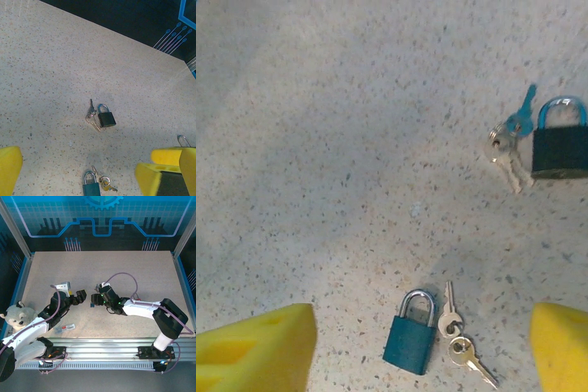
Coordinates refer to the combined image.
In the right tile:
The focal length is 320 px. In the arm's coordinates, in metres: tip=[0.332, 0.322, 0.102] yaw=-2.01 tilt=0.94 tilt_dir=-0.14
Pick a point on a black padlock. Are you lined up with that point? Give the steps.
Black padlock: at (564, 150)
Going straight down, the gripper lands at: (485, 332)
Error right in the image: about 0.054 m
Error up in the image: about 0.090 m
Image right, in the arm's axes = (cos(yaw), sin(yaw)) = (cos(-2.01), sin(-2.01)) = (-0.425, -0.905)
Image up, in the arm's axes = (-sin(yaw), cos(yaw)) = (0.905, -0.425)
Move = error right * image right + error up * image up = 0.054 * (-0.425, -0.905) + 0.090 * (0.905, -0.425) = (0.058, -0.087) m
Goal = tip + move = (0.332, 0.322) + (0.058, -0.087) = (0.390, 0.235) m
Distance to move = sqrt(0.058^2 + (-0.087)^2) = 0.105 m
Lined up (within 0.02 m)? 0.105 >= 0.02, so no
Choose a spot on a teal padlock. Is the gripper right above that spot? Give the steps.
Teal padlock: at (409, 333)
Going straight down, the gripper lands at: (485, 332)
Error right in the image: about -0.038 m
Error up in the image: about 0.000 m
Image right, in the arm's axes = (cos(yaw), sin(yaw)) = (cos(-2.01), sin(-2.01)) = (-0.425, -0.905)
Image up, in the arm's axes = (-sin(yaw), cos(yaw)) = (0.905, -0.425)
Move = error right * image right + error up * image up = -0.038 * (-0.425, -0.905) + 0.000 * (0.905, -0.425) = (0.016, 0.034) m
Goal = tip + move = (0.332, 0.322) + (0.016, 0.034) = (0.348, 0.356) m
Distance to move = sqrt(0.016^2 + 0.034^2) = 0.038 m
Lined up (within 0.02 m)? 0.038 >= 0.02, so no
